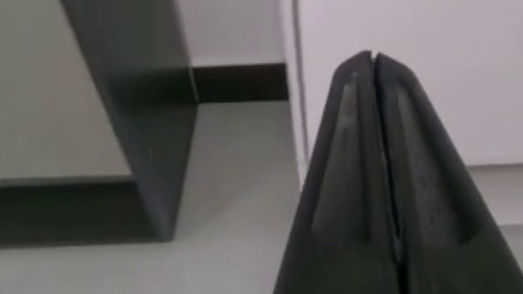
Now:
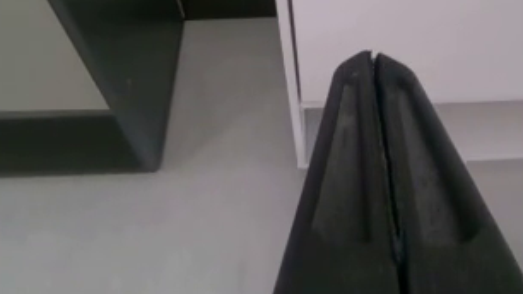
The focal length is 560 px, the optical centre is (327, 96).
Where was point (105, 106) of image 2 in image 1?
[127, 171]
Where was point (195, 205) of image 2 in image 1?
[206, 273]
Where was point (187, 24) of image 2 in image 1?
[200, 107]
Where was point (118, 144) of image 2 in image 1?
[136, 211]
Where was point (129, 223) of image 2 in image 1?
[141, 290]
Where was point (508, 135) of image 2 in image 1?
[503, 202]
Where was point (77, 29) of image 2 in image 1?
[109, 98]
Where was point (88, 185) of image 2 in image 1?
[102, 255]
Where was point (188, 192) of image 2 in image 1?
[199, 261]
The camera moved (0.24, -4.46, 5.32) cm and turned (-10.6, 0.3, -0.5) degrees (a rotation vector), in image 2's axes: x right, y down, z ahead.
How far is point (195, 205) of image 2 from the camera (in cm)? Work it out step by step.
Same point in image 1: (206, 273)
Lens distortion: small
Corrected for the turn = (206, 273) rotated by (10.6, -0.3, 0.5) degrees = (207, 163)
Shift in y = 163 - 205 = -42 px
Pixels from centre = 163 - 96 = 67 px
Depth = (focal length * move down - pixels from centre * move ahead) / shift = (560 * (-4.46) - 67 * 5.32) / (-42) = (-2497.6 - 356.44) / (-42) = -2854.04 / (-42) = 68.0 cm
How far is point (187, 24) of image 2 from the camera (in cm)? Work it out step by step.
Same point in image 1: (200, 107)
Lens distortion: small
Corrected for the turn = (200, 107) rotated by (10.6, -0.3, 0.5) degrees = (195, 1)
Shift in y = 1 - 24 = -23 px
Pixels from centre = 1 - 96 = -95 px
Depth = (focal length * move down - pixels from centre * move ahead) / shift = (560 * (-4.46) - (-95) * 5.32) / (-23) = (-2497.6 - (-505.4)) / (-23) = -1992.2 / (-23) = 86.6 cm
